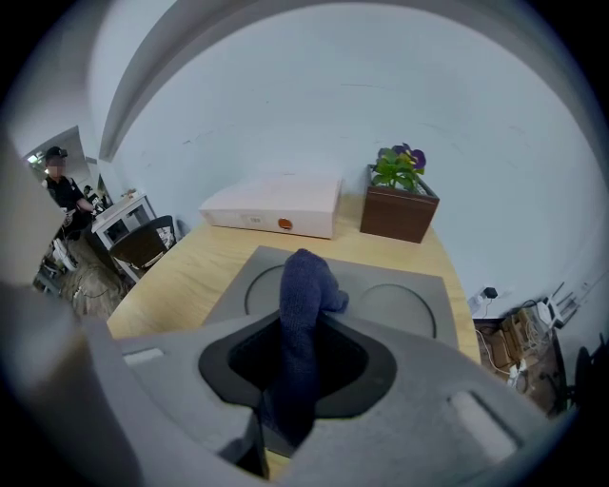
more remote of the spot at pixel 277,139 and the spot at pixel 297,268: the spot at pixel 277,139
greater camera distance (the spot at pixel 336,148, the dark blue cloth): the spot at pixel 336,148
